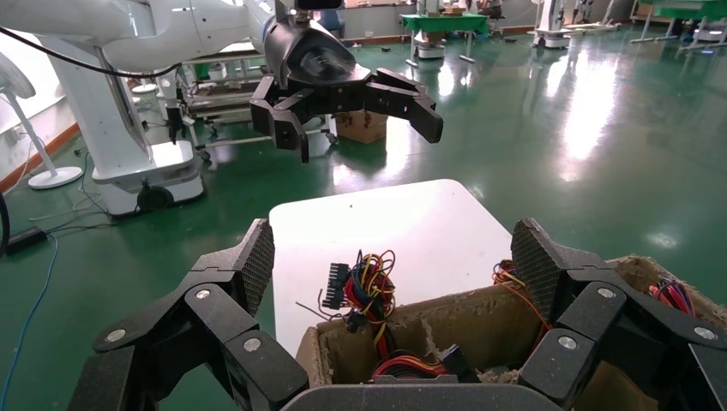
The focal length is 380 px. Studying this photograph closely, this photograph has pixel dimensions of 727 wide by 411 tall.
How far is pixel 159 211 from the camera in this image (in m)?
2.285

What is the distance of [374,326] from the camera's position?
37.9 centimetres

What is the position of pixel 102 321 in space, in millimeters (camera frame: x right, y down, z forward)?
(-1118, 476, 1570)

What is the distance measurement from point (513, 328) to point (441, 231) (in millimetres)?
511

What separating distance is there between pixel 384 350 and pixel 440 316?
0.224 ft

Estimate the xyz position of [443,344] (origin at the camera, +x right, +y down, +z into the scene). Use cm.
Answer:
(8.5, 14.8, 40.7)

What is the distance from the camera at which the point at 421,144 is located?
298.8cm

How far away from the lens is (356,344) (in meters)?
0.384

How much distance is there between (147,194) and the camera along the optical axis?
7.183ft

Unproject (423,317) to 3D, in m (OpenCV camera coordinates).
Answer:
(0.059, 0.112, 0.386)

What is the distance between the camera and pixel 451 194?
1065mm

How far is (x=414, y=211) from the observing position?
1000 millimetres

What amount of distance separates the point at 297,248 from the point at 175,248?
1.387 m

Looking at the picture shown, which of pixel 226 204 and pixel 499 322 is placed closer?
pixel 499 322

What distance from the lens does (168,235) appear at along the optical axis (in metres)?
2.068

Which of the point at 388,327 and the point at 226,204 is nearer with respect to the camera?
the point at 388,327

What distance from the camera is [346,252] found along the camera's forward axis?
0.865 meters

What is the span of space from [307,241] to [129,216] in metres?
1.858

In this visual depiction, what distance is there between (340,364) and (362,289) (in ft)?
0.289

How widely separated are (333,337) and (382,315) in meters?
0.055
